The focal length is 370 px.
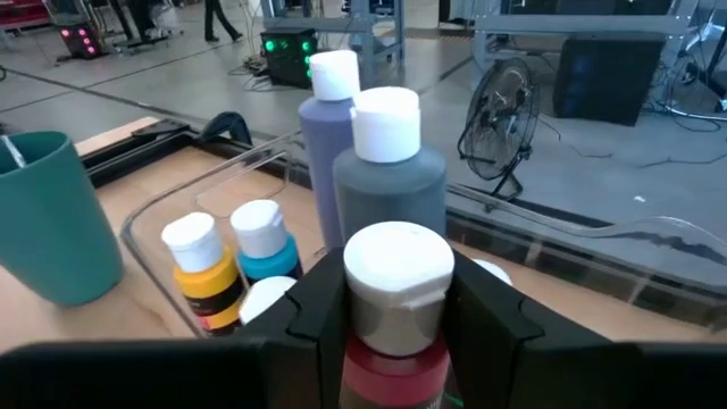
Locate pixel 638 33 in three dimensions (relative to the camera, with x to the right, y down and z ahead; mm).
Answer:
(1547, -937, 2040)

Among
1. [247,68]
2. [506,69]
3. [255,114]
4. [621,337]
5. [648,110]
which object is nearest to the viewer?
[621,337]

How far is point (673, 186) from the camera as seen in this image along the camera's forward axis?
1.661 metres

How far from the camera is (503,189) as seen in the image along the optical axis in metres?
1.768

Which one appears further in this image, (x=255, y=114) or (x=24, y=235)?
(x=255, y=114)

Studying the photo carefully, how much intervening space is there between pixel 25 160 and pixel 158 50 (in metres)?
5.626

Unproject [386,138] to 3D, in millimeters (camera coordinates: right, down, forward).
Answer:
(9, -24, 141)

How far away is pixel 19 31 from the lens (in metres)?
4.704

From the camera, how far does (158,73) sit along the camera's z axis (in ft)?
14.194

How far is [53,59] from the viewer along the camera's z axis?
189.58 inches

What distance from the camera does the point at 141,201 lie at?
0.419m

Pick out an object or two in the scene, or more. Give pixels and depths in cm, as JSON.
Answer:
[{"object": "pale cap", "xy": [398, 273], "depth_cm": 8.4}, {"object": "lilac bottle", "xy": [324, 136], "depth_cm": 21.3}, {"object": "grey bottle", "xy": [392, 183], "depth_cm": 14.3}]

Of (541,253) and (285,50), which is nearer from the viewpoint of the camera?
(541,253)

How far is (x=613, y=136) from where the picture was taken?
207.6 centimetres

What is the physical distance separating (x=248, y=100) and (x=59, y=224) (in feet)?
10.703

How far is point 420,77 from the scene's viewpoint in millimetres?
3309

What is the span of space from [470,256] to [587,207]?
1589mm

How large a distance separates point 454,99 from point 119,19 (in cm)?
472.6
